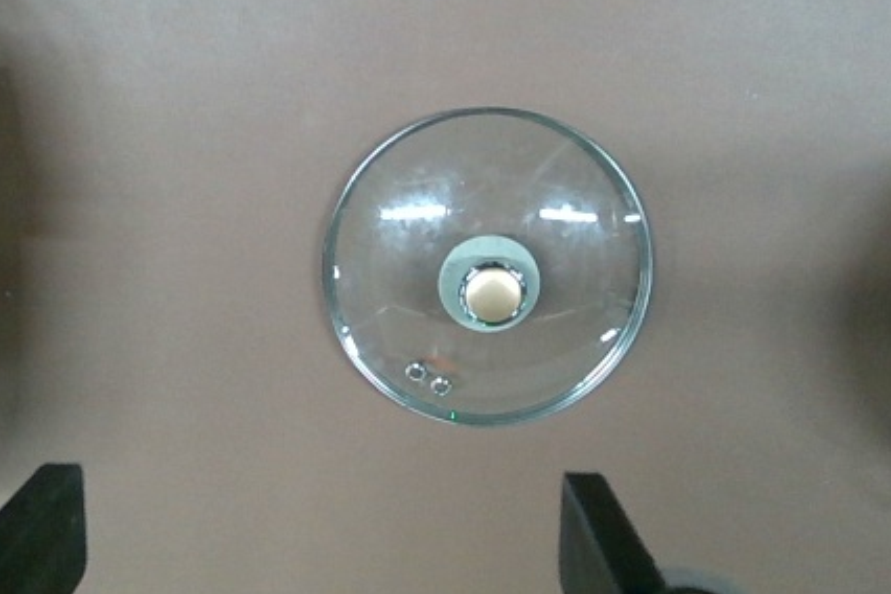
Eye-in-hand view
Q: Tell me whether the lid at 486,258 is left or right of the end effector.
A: Right
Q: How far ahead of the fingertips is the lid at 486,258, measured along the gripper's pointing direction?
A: 390mm
